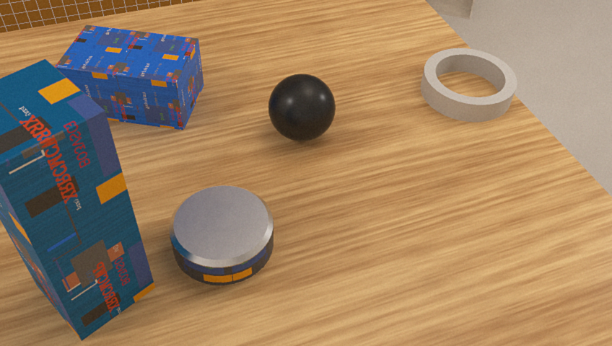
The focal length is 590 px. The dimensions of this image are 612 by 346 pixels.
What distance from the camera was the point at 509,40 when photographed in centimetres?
214.0

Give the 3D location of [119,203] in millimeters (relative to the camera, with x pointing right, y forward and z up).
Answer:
(-123, 390, -20)

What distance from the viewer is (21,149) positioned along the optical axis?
31.3cm

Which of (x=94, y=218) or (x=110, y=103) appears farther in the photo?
(x=110, y=103)

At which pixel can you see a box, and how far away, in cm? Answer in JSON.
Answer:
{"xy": [68, 199], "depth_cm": 35.4}

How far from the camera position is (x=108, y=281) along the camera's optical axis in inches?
16.79

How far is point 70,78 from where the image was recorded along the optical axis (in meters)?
0.576

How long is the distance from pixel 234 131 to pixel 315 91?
10.2 cm

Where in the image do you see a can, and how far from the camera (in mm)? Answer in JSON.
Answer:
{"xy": [221, 235], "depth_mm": 471}

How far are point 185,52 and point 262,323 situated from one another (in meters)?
0.286

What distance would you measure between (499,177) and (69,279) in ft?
1.299

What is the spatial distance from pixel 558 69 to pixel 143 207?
72.86 inches

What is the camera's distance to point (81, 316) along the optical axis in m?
0.426

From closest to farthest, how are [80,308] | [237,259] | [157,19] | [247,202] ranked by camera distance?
1. [80,308]
2. [237,259]
3. [247,202]
4. [157,19]

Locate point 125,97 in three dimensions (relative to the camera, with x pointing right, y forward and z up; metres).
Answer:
(-0.179, 0.583, 0.075)

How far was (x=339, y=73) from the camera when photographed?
2.222ft

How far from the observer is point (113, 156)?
36.2cm

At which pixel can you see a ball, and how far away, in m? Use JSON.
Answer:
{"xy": [302, 107], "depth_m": 0.550}

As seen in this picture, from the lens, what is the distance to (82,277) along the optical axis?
1.323 ft

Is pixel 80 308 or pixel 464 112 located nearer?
pixel 80 308
